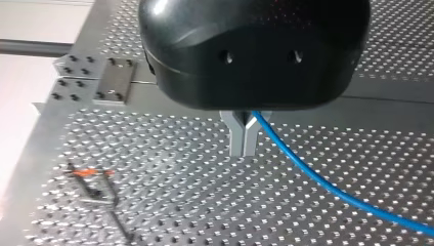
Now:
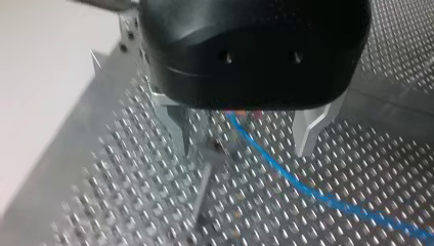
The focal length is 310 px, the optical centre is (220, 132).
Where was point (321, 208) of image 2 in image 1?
[233, 206]
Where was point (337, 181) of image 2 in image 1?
[248, 179]
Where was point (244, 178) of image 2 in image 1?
[166, 193]
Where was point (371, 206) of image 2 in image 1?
[277, 195]
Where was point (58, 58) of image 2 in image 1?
[4, 114]
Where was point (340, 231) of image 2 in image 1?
[249, 222]
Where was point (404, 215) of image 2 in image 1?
[307, 197]
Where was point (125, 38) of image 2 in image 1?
[57, 84]
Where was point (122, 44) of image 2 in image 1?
[54, 91]
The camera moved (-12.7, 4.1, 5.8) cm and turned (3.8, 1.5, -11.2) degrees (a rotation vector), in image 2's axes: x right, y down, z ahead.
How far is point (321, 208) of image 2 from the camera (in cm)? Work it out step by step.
In image 1: (233, 206)
Lens distortion: small
Without the rotation = (233, 206) rotated by (-3.8, -1.5, 11.2) degrees = (208, 228)
Disparity in x = 208 - 321 = -113 px
Pixels from centre = 208 - 220 = -12 px
Depth = (focal length · move right - pixels from centre · move ahead) / disparity = (310 · (-12.7) - (-12) · 5.8) / (-113) = (-3937 - (-69.6)) / (-113) = -3867.4 / (-113) = 34.2 cm
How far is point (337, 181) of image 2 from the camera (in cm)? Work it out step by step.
In image 1: (248, 179)
Lens distortion: small
Without the rotation = (248, 179) rotated by (-3.8, -1.5, 11.2) degrees = (228, 204)
Disparity in x = 228 - 337 = -109 px
Pixels from centre = 228 - 220 = 8 px
Depth = (focal length · move right - pixels from centre · move ahead) / disparity = (310 · (-12.7) - 8 · 5.8) / (-109) = (-3937 - 46.4) / (-109) = -3983.4 / (-109) = 36.5 cm
